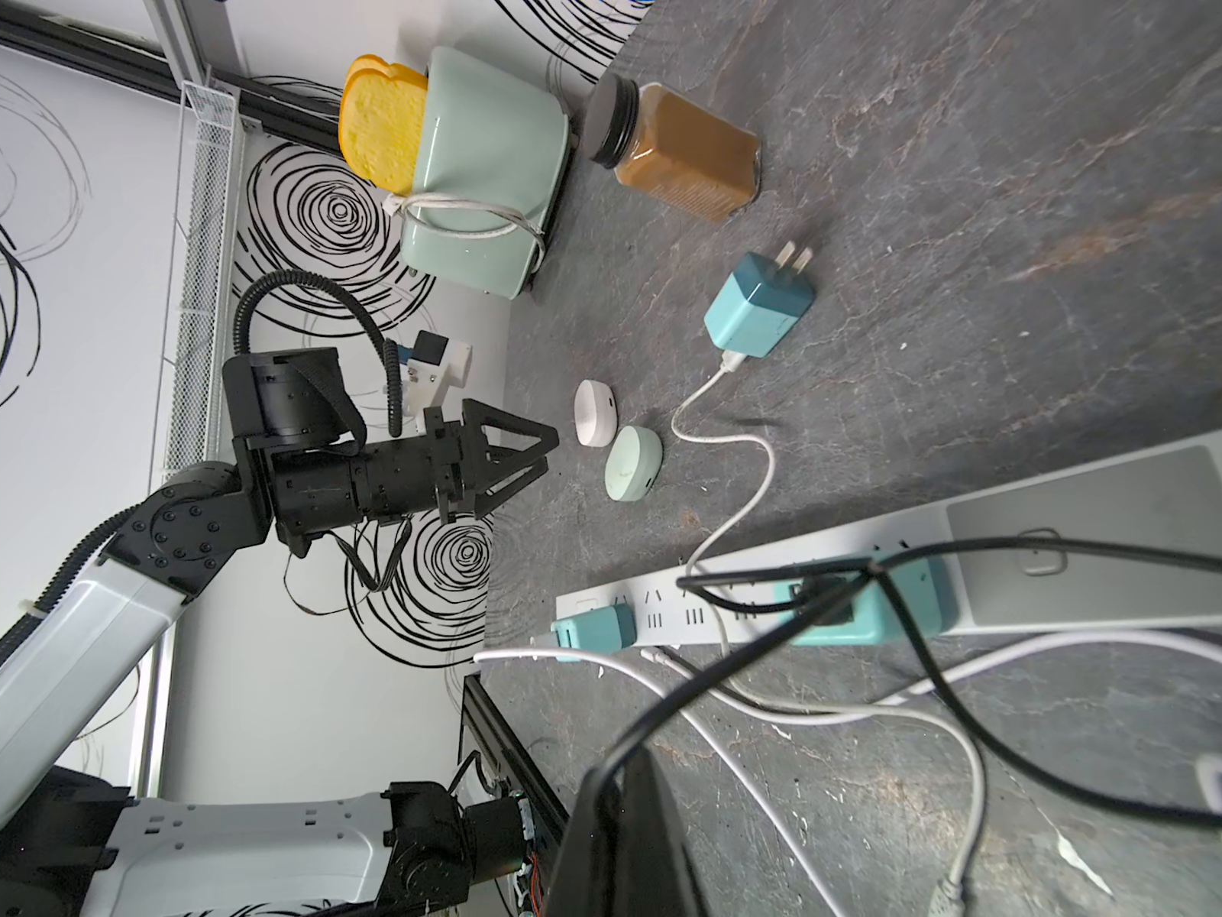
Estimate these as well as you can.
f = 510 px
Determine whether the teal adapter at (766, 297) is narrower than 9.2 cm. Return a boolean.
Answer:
true
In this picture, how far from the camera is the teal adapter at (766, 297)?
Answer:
That's 28.5 cm.
